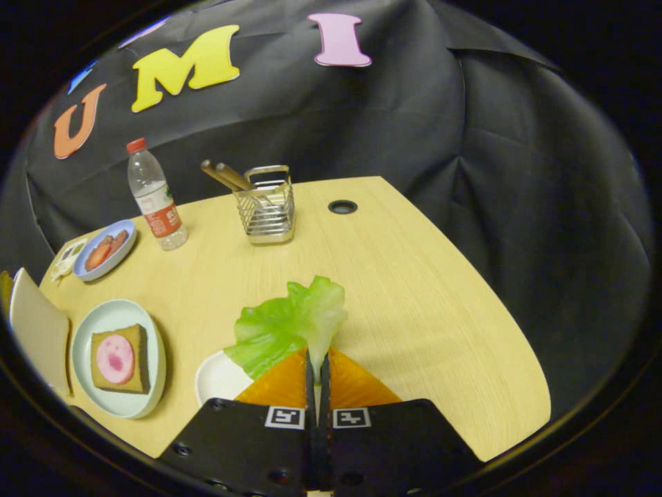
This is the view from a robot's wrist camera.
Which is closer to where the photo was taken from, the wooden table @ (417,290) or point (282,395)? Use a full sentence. Looking at the wooden table @ (417,290) and point (282,395), the camera sits closer to point (282,395).
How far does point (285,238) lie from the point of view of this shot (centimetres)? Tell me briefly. The depth at point (285,238) is 33.5 cm.
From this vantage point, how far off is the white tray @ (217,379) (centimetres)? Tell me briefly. The depth at the white tray @ (217,379) is 15.4 cm.
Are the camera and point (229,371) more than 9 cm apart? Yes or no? yes
